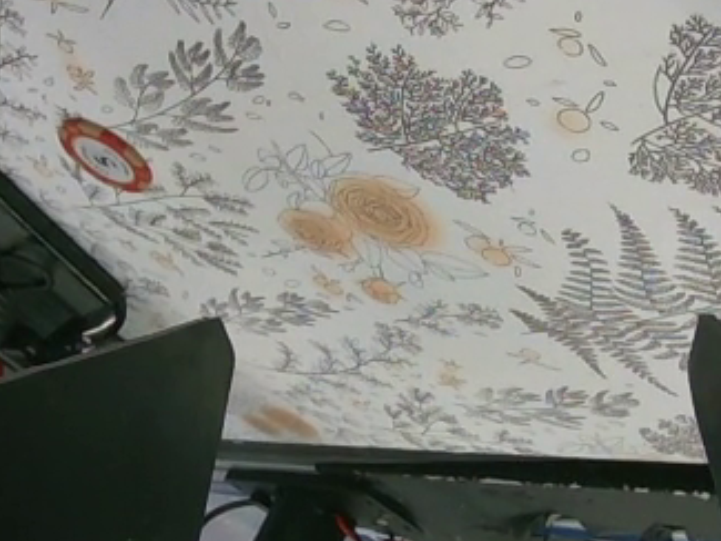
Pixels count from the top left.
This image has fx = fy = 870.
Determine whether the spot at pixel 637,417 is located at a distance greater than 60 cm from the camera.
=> no
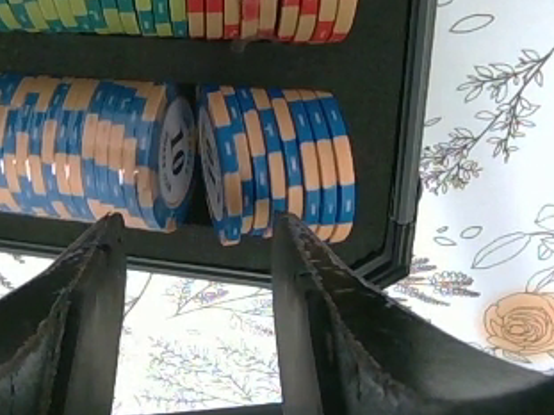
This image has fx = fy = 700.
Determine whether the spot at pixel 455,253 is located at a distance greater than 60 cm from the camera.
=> no
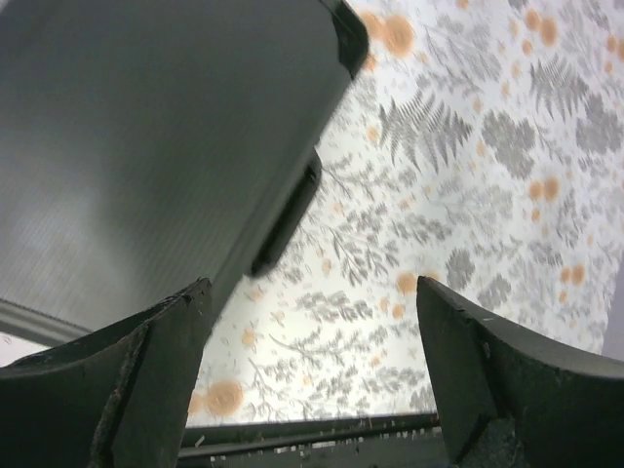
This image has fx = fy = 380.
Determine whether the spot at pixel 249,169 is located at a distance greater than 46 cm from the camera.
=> no
